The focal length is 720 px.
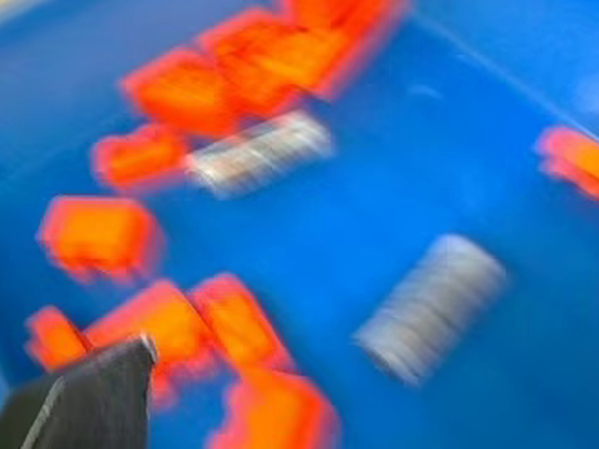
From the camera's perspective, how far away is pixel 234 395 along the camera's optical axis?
0.667 ft

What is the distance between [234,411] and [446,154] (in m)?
0.116

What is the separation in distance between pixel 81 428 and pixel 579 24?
0.660 ft

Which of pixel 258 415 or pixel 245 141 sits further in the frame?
pixel 245 141

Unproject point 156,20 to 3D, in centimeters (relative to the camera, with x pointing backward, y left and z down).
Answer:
(-27.9, 5.4, -7.6)

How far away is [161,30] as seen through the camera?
282mm

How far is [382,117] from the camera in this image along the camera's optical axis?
0.265 m

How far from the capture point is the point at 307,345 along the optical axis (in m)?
0.211

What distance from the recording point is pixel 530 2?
23.6 centimetres

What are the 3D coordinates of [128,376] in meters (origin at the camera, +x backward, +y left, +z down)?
(-0.094, 0.022, 0.020)

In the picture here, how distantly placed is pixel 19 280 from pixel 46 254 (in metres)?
0.013

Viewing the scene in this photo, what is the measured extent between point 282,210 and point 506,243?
74mm

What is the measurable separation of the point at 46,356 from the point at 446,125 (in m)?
0.155

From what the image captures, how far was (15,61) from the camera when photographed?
0.261 metres

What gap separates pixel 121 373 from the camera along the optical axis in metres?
0.092

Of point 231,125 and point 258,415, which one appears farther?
point 231,125

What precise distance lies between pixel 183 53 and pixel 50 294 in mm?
110

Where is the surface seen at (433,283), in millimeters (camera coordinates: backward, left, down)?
(-218, -41, 18)

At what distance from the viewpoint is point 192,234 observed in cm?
24.3

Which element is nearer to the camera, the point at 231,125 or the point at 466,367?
the point at 466,367

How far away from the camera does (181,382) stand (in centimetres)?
20.8
